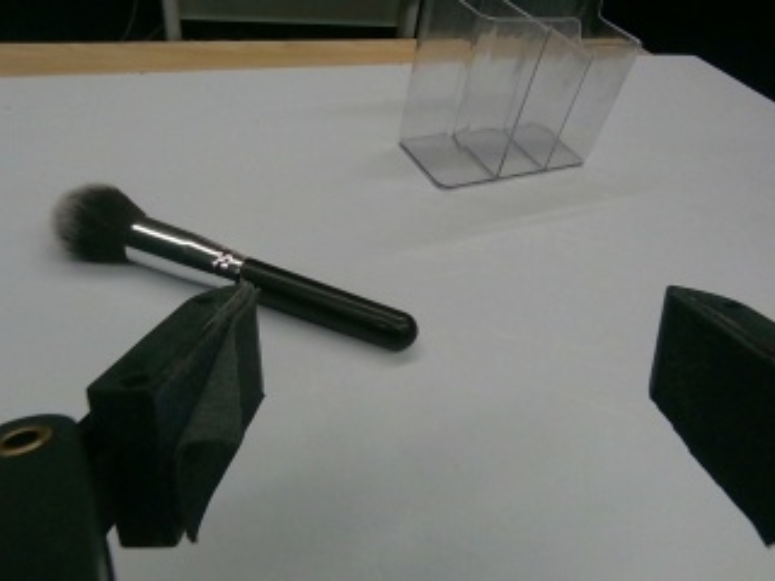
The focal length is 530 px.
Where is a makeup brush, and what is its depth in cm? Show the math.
Position in the image: (107, 231)
Edge pixels: (57, 211), (405, 313)
Span in the image = sqrt((405 - 57)^2 + (313 - 211)^2) = 363 px
Real span ≈ 15.2 cm
Depth = focal length * real span / span in the image = 530 * 15.2 / 363 = 22.2 cm
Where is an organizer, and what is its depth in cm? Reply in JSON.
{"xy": [519, 68], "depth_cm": 28.1}
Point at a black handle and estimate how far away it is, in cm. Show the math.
Position in the image: (296, 296)
Edge pixels: (241, 275), (414, 337)
Span in the image = sqrt((414 - 241)^2 + (337 - 275)^2) = 184 px
Real span ≈ 7.8 cm
Depth = focal length * real span / span in the image = 530 * 7.8 / 184 = 22.5 cm
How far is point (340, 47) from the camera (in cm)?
49.5
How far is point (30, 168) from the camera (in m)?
0.27
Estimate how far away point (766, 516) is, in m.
0.07
